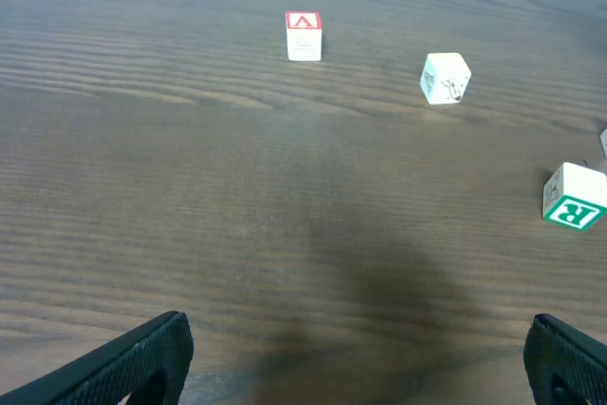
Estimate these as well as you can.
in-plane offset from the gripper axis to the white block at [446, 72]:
7 cm to the right / 4 cm up
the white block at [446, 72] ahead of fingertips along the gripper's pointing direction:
24 cm
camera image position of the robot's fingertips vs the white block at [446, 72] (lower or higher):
lower
